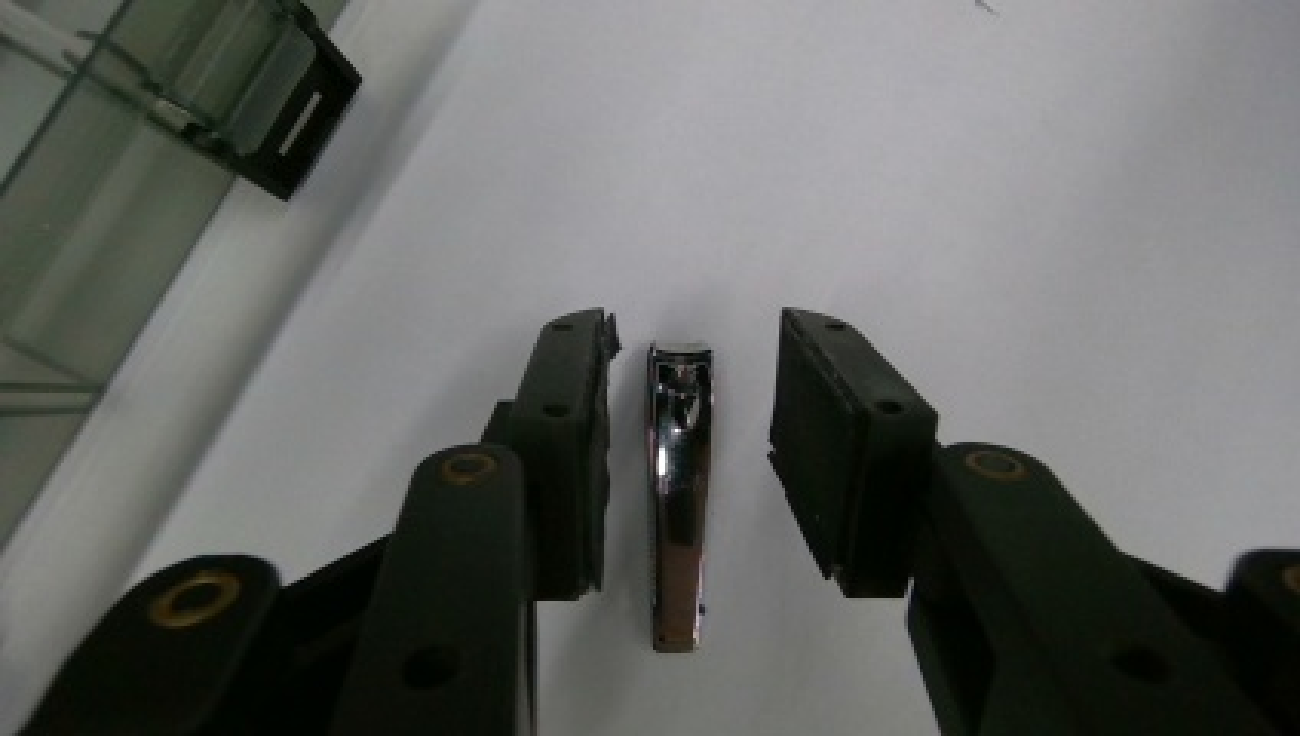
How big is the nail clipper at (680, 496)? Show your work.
Actual span ~ 5.6 cm
Edge pixels: (680, 351), (680, 651)
Span in the image = 651 - 351 = 300 px
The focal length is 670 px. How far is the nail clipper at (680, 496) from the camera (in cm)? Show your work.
Depth = focal length * actual span / span in the image = 670 * 5.6 / 300 = 12.5 cm
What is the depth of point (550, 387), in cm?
7.8
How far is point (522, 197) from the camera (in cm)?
12.7
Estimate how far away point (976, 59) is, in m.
0.140
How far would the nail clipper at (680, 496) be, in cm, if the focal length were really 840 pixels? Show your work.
Depth = focal length * actual span / span in the image = 840 * 5.6 / 300 = 15.7 cm
